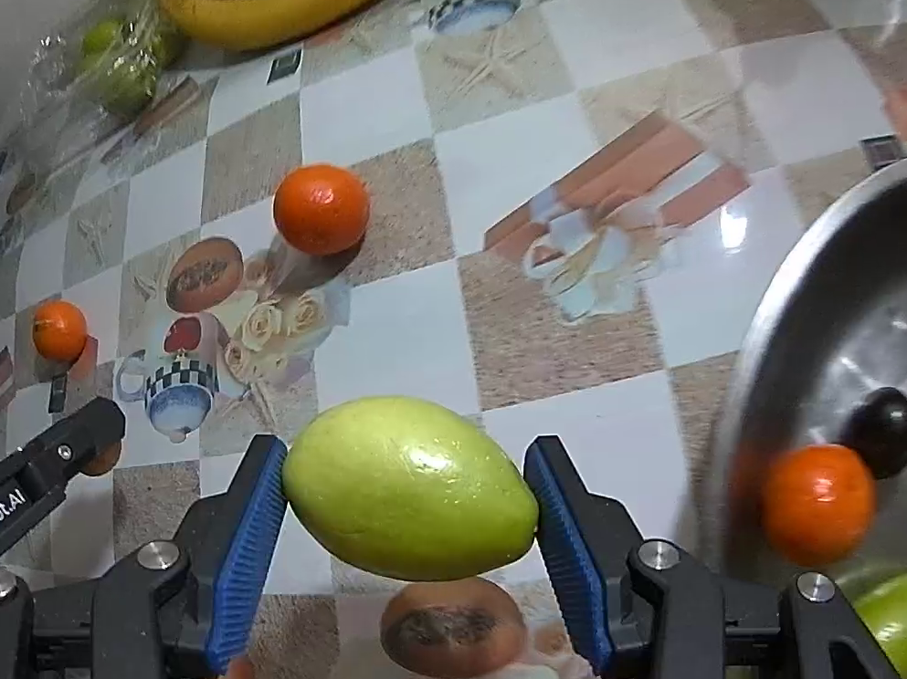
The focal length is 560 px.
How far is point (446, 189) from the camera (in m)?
0.23
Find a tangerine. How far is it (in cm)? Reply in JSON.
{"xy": [320, 207], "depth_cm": 21.4}
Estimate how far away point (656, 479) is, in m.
0.16
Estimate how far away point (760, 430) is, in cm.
13.4
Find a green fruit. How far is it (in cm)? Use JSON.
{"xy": [401, 486], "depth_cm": 9.9}
